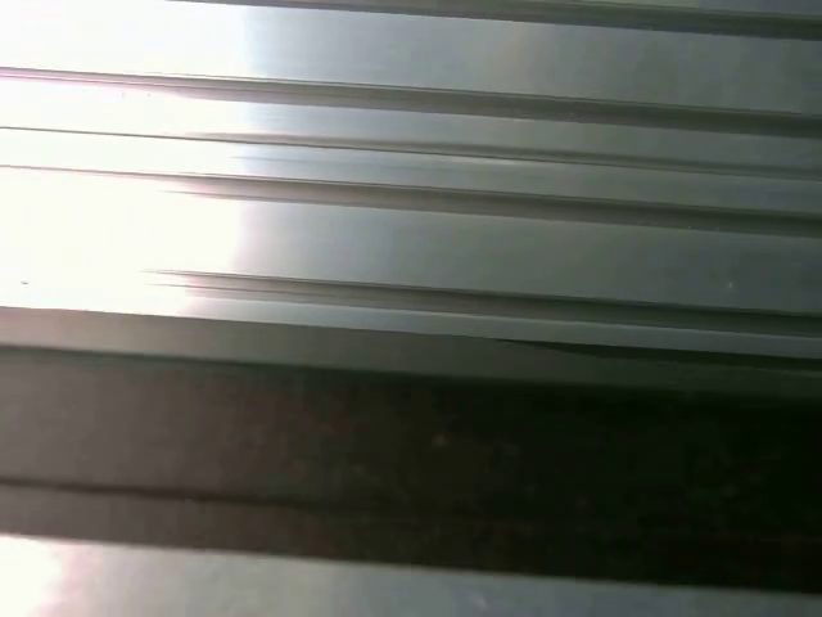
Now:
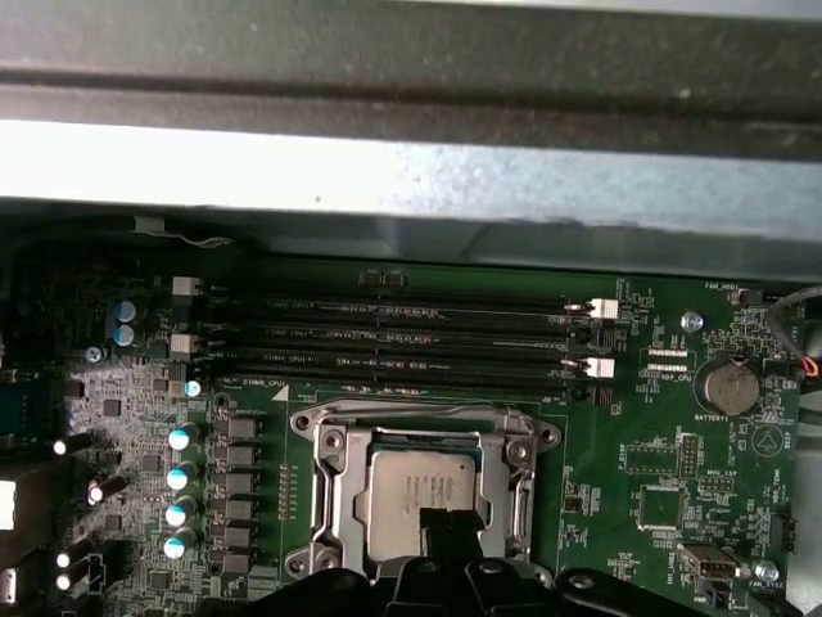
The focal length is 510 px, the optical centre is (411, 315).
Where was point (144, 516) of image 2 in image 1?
out of view
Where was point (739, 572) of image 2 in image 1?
out of view
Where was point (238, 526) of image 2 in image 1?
out of view
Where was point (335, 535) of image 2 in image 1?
out of view
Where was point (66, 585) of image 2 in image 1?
out of view
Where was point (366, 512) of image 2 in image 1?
out of view
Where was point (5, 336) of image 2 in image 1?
out of view
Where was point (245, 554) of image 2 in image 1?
out of view
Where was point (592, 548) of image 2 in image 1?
out of view
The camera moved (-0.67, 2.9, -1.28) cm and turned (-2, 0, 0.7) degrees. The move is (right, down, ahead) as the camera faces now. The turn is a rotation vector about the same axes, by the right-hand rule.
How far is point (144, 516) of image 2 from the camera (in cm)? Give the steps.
In image 1: out of view, so can't triangulate
Depth ≈ 19.7 cm
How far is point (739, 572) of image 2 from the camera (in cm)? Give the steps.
In image 1: out of view, so can't triangulate
Depth ≈ 18.1 cm
